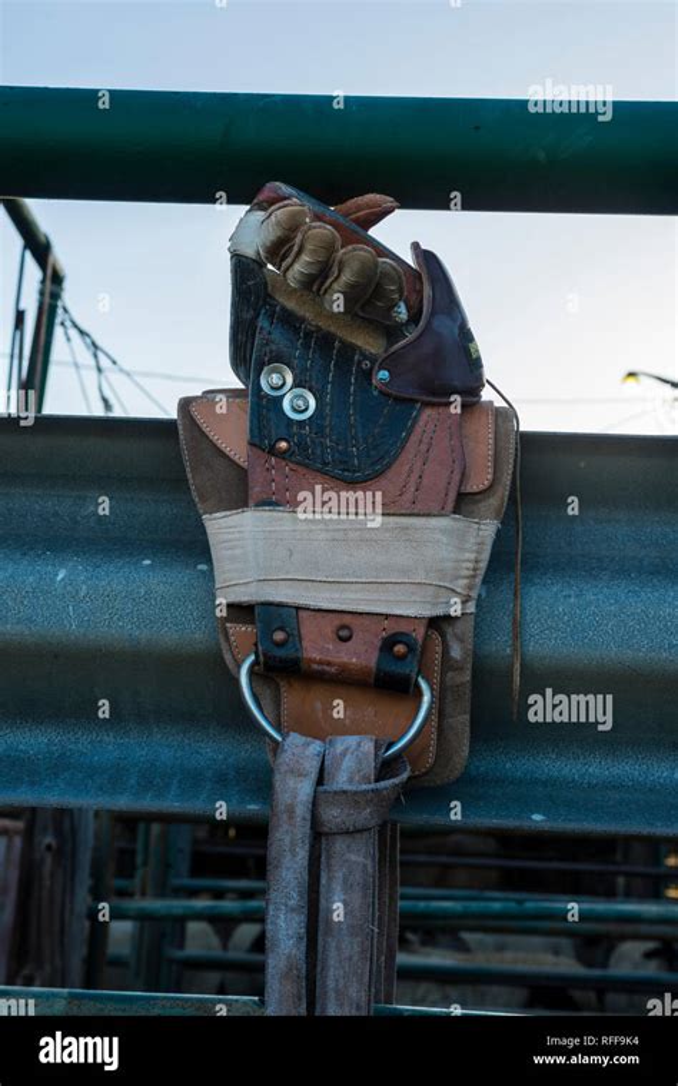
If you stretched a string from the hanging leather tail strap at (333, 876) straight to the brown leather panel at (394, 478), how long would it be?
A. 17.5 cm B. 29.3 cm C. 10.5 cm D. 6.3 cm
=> B. 29.3 cm
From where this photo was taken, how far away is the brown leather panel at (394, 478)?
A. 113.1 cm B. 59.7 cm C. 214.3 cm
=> A. 113.1 cm
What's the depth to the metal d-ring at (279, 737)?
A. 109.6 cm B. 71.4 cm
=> A. 109.6 cm
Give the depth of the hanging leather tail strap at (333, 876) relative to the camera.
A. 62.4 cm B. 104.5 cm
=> B. 104.5 cm
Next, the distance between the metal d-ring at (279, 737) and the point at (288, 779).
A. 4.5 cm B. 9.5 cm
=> A. 4.5 cm
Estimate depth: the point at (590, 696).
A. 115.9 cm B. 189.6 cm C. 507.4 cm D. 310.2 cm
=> A. 115.9 cm
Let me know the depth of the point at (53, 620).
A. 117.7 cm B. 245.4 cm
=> A. 117.7 cm
